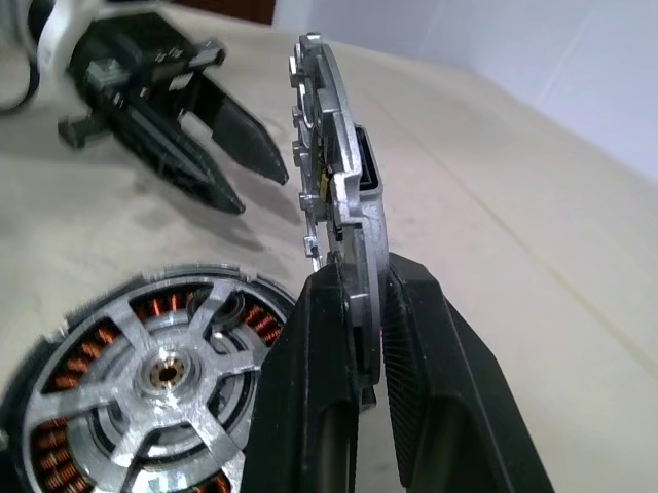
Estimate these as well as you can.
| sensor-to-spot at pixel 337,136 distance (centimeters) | 8.7 |
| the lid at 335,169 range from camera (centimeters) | 8.9 |
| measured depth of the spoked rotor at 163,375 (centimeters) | 14.1 |
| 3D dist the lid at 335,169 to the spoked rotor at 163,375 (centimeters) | 10.0 |
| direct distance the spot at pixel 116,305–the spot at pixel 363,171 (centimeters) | 11.5 |
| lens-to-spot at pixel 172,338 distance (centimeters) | 14.8 |
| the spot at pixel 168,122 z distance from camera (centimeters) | 18.9 |
